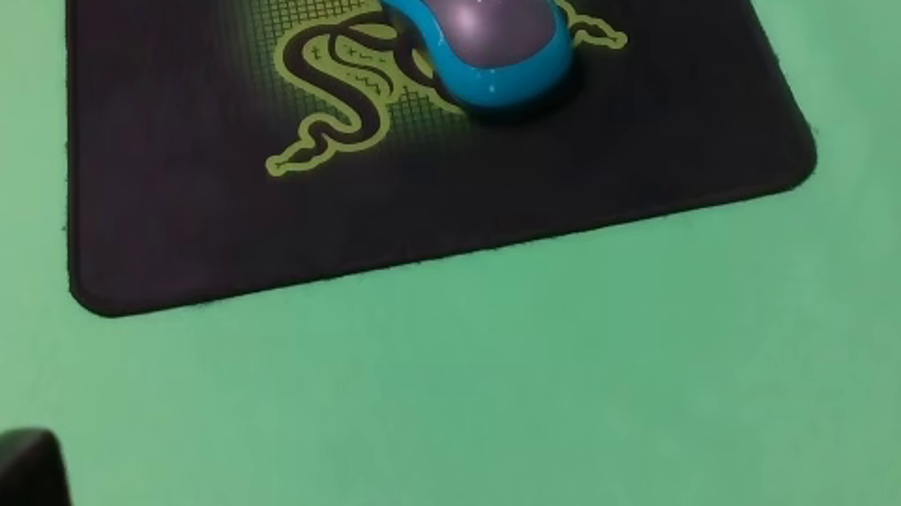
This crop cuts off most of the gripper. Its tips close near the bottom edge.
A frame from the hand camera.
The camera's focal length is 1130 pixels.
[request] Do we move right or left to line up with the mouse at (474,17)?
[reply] Left
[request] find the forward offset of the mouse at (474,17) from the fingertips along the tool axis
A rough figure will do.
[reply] 31 centimeters
